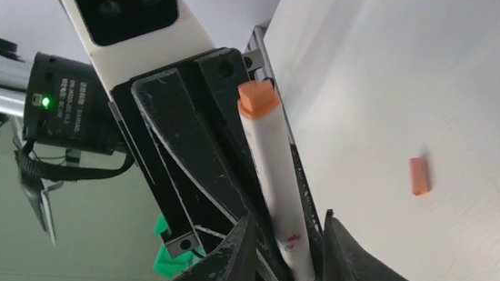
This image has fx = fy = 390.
Prompt: Can I get the width of the short salmon-orange pen cap at x=258, y=98? I need it in centimetres.
Response: 1.2 cm

Prompt: how far the white marker pen at x=264, y=121 from the short salmon-orange pen cap at x=258, y=98
I need it in centimetres.
Response: 0.7 cm

